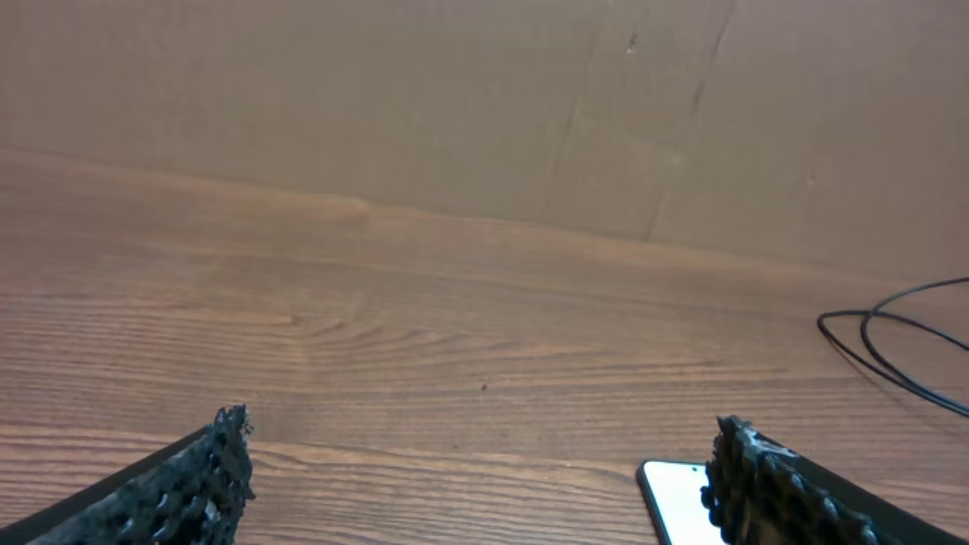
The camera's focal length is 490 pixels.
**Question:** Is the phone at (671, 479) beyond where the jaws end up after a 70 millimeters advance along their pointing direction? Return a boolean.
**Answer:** true

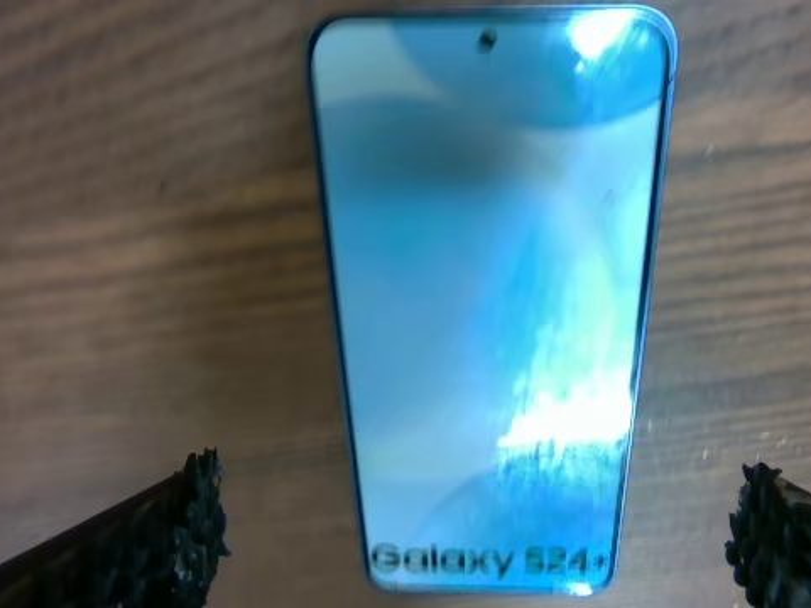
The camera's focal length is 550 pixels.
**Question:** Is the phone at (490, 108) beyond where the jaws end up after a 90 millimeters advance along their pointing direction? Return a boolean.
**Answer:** false

